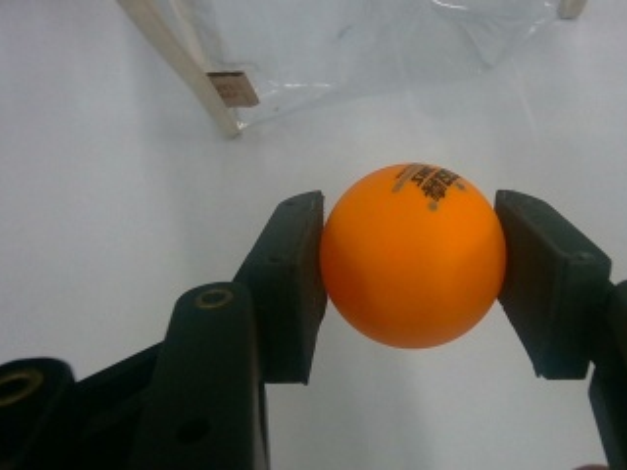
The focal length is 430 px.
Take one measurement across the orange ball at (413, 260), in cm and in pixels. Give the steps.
Real size ≈ 4.0 cm
Edges: (413, 165), (413, 347)
Size in the image = 347 − 165 = 182 px
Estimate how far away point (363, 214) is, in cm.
8.9
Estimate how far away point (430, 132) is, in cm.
25.2
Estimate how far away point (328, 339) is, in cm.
23.7
